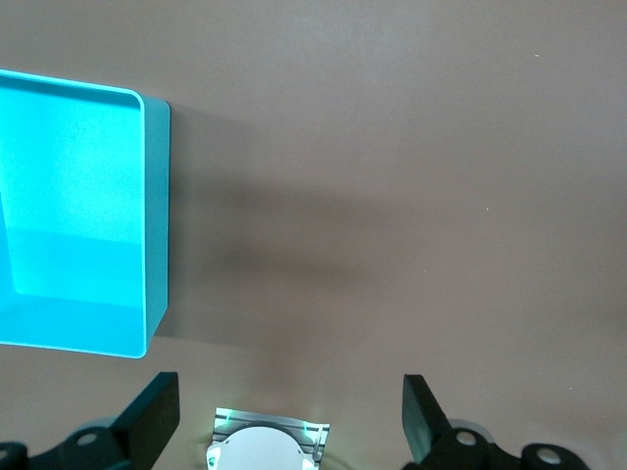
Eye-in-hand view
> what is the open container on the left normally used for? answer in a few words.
holding or storing things
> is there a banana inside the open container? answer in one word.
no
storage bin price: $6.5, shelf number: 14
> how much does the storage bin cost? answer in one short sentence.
the storage bin costs $6.5.
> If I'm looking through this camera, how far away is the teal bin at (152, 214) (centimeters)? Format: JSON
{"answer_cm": 44.3}
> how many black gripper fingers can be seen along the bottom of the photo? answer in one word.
two
